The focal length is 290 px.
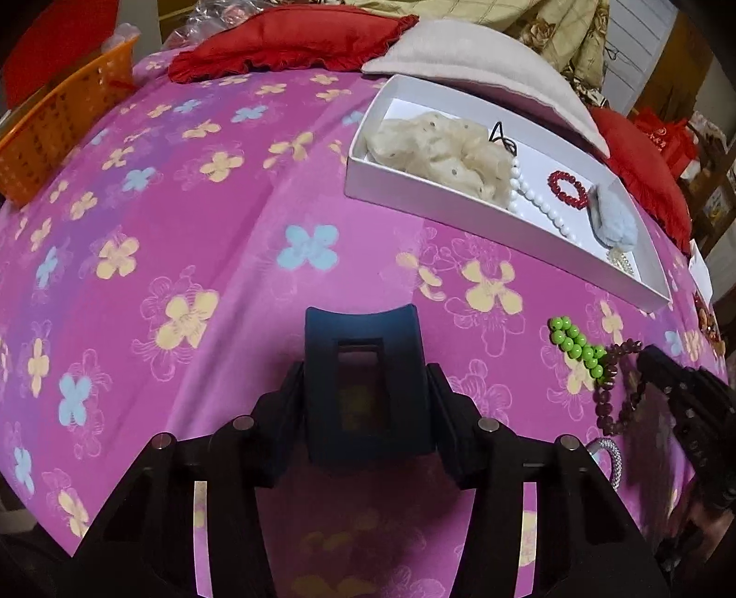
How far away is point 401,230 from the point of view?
18.0cm

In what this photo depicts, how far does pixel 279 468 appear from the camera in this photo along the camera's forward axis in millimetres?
67

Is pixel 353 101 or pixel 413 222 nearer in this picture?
pixel 413 222

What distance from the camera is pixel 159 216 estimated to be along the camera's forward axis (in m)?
0.16

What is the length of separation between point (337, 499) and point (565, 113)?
1.744 feet

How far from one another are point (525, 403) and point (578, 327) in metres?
0.08

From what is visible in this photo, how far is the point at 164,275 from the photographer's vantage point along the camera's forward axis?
142 millimetres

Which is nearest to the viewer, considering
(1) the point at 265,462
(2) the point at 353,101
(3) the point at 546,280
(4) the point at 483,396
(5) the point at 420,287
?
(1) the point at 265,462

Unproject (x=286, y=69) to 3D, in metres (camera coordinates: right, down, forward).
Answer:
(-0.117, -0.336, 0.307)

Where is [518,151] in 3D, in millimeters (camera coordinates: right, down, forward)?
(176, -172, 269)

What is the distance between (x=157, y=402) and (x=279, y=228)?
0.401ft

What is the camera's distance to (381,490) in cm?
11.0

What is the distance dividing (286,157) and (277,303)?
126 mm

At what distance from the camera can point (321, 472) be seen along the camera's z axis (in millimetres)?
111

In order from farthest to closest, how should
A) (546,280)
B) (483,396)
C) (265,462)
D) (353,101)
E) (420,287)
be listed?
(353,101) → (546,280) → (420,287) → (483,396) → (265,462)

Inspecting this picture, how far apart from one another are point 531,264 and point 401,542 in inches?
7.75

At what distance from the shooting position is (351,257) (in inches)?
6.49

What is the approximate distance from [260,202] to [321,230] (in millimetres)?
49

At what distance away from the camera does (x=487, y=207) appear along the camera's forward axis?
16.1cm

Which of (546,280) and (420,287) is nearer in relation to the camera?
(420,287)

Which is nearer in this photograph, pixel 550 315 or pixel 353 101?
pixel 550 315

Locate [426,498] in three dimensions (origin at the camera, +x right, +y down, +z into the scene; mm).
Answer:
(28, 94, 110)

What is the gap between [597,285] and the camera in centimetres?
19.0
